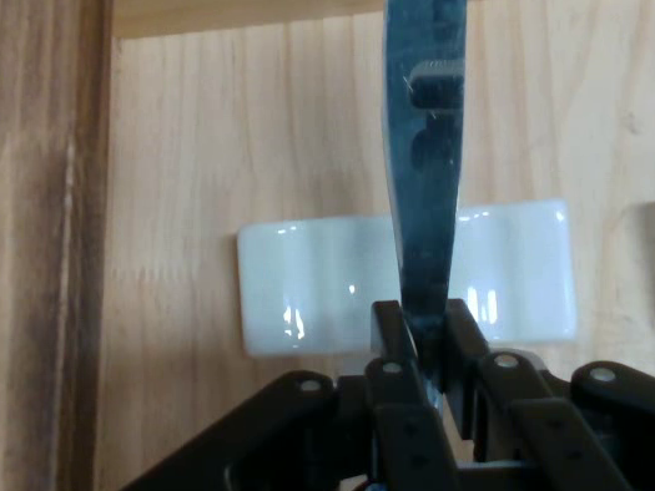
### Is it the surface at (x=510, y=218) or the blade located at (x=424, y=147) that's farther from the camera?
The surface at (x=510, y=218).

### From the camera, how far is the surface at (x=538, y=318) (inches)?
8.9 inches.

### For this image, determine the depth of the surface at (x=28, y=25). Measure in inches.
6.6 inches.

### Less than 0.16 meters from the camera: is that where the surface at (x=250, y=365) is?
Nope.

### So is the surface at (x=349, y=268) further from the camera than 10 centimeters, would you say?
Yep.

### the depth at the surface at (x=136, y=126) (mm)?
275 millimeters.

